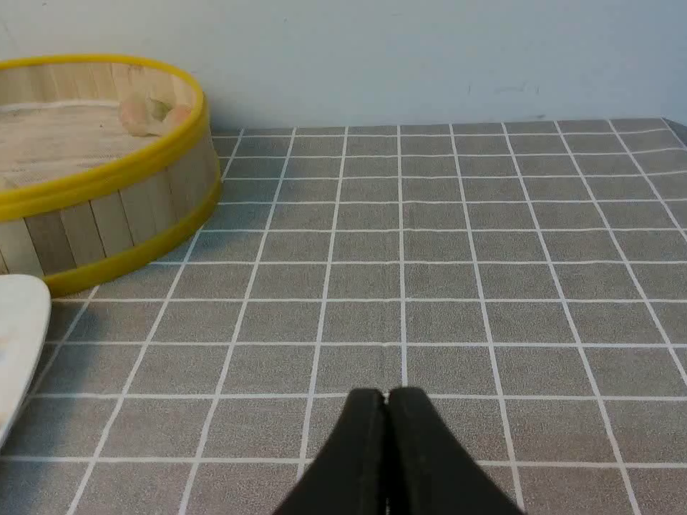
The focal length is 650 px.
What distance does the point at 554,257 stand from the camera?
40.1 cm

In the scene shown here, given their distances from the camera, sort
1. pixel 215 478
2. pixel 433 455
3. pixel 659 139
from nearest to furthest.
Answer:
pixel 433 455, pixel 215 478, pixel 659 139

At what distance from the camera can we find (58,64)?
22.41 inches

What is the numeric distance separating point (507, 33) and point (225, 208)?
273 millimetres

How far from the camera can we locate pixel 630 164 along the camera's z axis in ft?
1.617

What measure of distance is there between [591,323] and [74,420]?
27.1 centimetres

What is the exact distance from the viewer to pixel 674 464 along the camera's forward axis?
0.273 m

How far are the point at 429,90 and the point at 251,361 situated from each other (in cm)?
32.6

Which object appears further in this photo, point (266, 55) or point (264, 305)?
point (266, 55)

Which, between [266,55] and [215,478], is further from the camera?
[266,55]

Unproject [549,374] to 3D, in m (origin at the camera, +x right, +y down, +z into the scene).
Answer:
(0.103, 0.059, 0.322)

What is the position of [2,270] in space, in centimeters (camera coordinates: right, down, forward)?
(-19.7, 0.8, 38.4)

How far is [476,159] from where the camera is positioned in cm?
51.8

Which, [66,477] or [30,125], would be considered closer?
[66,477]

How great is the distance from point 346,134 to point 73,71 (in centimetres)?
24.0

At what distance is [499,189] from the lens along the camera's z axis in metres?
0.476

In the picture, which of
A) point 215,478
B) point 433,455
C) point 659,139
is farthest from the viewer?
point 659,139

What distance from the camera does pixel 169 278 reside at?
41.3 cm

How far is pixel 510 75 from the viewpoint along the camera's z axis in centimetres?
55.8

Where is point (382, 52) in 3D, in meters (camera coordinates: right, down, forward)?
(0.033, -0.173, 0.552)

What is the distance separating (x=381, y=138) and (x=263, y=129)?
111mm

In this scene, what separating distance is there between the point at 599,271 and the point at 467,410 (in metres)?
0.140

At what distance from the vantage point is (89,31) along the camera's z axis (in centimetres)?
55.9
